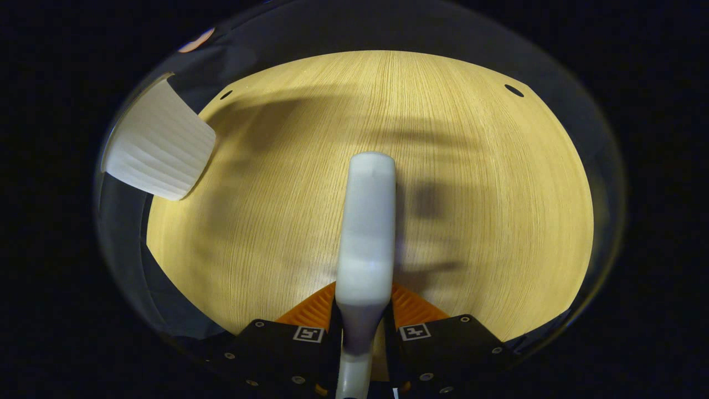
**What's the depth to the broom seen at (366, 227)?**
4.4 inches

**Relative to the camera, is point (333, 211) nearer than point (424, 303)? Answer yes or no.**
no

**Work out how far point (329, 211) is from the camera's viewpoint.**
6.4 inches

